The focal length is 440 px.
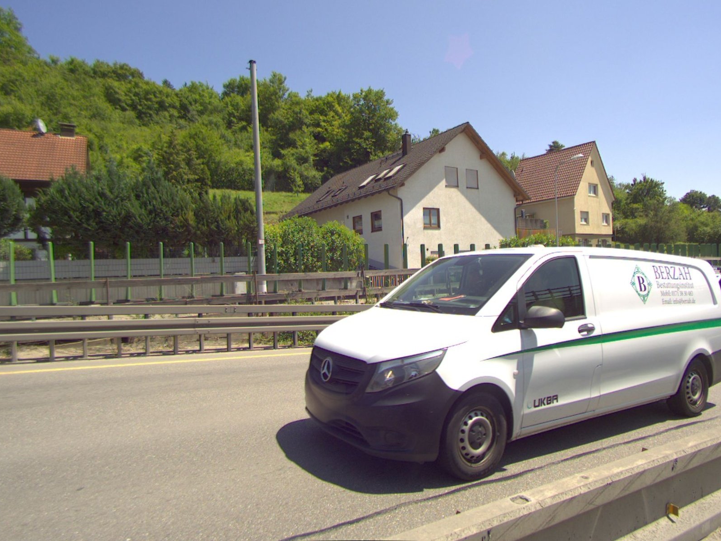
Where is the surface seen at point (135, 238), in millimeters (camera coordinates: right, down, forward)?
(-8162, -1120, 16200)

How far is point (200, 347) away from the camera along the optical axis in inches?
352

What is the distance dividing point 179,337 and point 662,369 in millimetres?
8535

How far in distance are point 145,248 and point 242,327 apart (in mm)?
10171

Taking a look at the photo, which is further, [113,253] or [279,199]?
[279,199]

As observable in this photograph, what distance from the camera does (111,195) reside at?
1572cm

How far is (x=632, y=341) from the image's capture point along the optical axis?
176 inches

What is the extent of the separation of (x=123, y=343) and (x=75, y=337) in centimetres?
83

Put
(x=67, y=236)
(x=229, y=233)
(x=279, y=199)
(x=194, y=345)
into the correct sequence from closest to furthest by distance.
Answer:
1. (x=194, y=345)
2. (x=67, y=236)
3. (x=229, y=233)
4. (x=279, y=199)

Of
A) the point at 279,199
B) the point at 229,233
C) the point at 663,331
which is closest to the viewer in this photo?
the point at 663,331

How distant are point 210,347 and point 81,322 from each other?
2.31 m

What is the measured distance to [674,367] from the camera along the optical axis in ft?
15.9

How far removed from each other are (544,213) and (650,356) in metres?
41.7

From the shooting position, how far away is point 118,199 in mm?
15932

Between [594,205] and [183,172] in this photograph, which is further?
[594,205]

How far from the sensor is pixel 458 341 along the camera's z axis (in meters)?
4.18

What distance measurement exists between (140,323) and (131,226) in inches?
361

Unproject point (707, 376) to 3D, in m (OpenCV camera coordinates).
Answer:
(4.24, 1.25, 5.38)

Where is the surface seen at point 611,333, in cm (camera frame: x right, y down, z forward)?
(243, 59, 427)

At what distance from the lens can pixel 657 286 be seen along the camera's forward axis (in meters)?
4.90

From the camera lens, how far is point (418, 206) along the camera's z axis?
2845cm

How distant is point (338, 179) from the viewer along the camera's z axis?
3925cm

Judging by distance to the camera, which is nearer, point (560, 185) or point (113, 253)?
point (113, 253)
